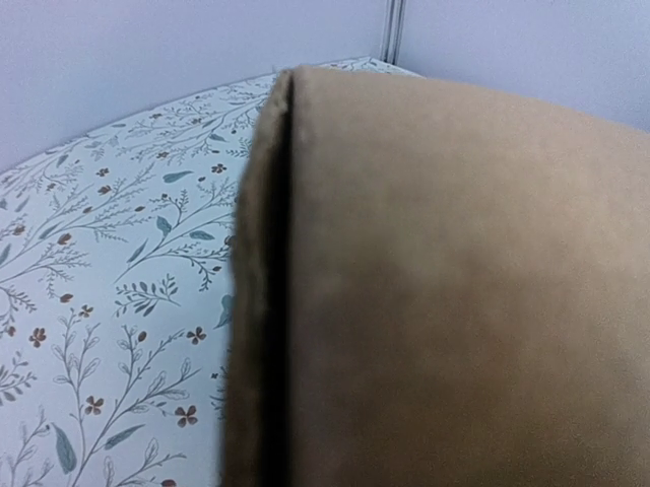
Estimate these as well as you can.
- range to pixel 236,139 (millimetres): 391
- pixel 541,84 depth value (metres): 0.508
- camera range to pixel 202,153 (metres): 0.367
